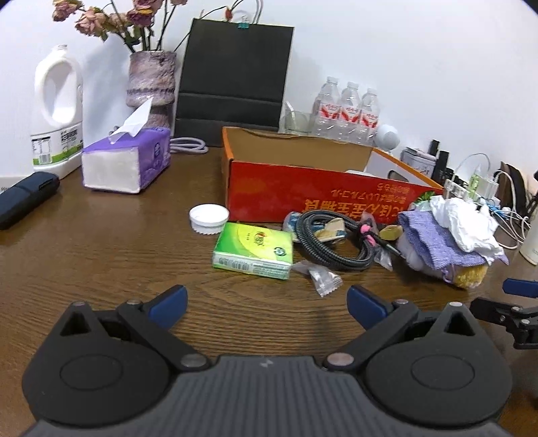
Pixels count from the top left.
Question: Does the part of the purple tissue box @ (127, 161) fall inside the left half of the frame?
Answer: yes

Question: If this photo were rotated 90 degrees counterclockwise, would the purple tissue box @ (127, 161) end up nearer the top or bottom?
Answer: bottom

